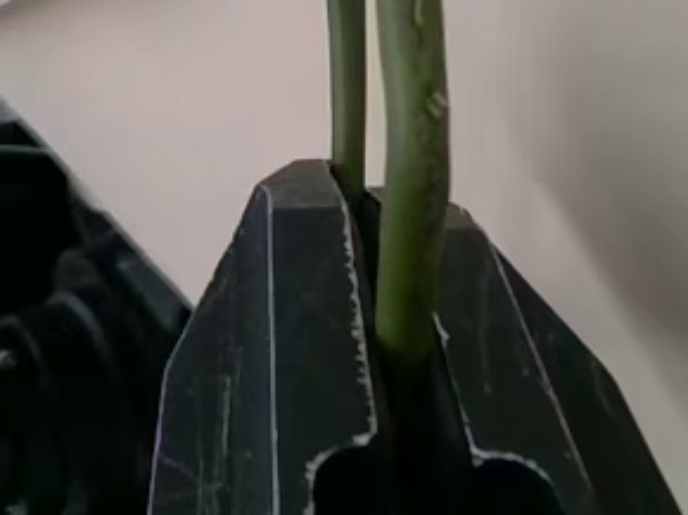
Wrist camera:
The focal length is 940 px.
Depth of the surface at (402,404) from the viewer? The distance from the camera to the surface at (402,404) is 0.069 m.
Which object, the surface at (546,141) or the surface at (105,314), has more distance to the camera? Out of the surface at (546,141) and the surface at (105,314), the one further from the camera is the surface at (105,314).
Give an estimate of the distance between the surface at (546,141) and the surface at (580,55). A string stretched from the surface at (546,141) to the surface at (580,55) would measure 0.012 m.
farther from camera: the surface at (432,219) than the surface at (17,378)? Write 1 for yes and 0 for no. 0
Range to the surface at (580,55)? From the lens, the surface at (580,55) is about 0.115 m away.
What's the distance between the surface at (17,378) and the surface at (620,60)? Measured point to point, the surface at (17,378) and the surface at (620,60) are 0.279 m apart.
